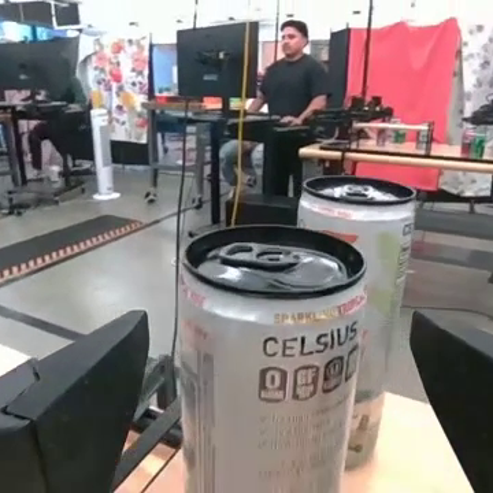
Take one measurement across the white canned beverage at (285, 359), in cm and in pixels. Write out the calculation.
Actual size ≈ 5.4 cm
Endpoints: (178, 359), (358, 359)
Size in the image = 358 - 178 = 180 px
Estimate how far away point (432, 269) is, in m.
2.95
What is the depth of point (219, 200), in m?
3.40
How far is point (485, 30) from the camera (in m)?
3.73
